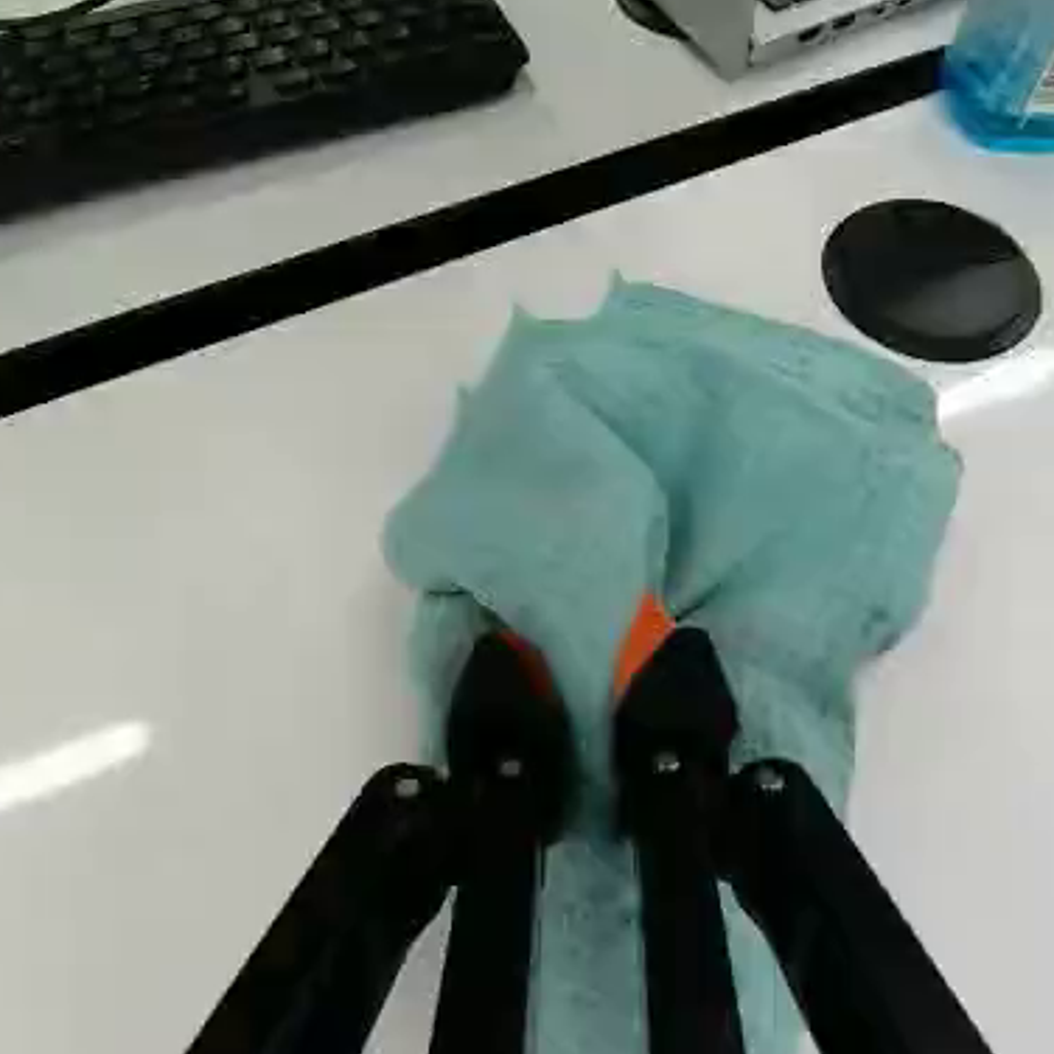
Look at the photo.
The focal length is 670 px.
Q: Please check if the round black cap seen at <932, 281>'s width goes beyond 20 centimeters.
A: Nope.
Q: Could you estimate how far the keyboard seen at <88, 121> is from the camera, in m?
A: I'd estimate 0.28 meters.
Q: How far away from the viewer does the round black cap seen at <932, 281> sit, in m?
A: Depth: 0.28 meters.
